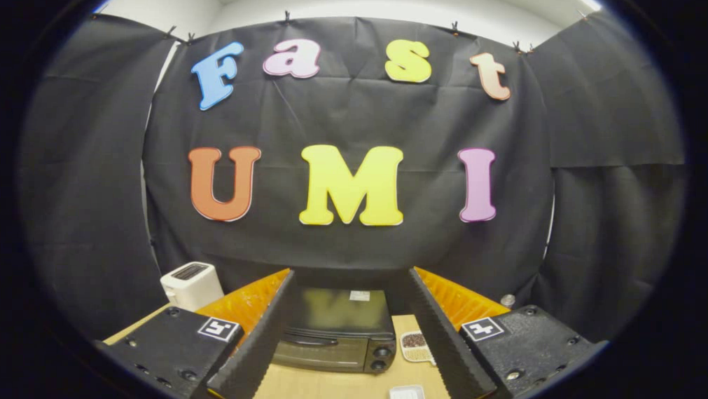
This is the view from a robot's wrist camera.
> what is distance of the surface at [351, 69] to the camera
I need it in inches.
29.0in.
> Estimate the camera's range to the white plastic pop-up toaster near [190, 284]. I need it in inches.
About 19.4in from the camera.
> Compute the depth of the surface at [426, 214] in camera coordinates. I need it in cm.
About 76.3cm.
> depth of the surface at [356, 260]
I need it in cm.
About 75.5cm.
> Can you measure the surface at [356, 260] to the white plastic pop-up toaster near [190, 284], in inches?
Close to 22.2in.
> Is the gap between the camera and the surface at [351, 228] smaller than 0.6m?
no
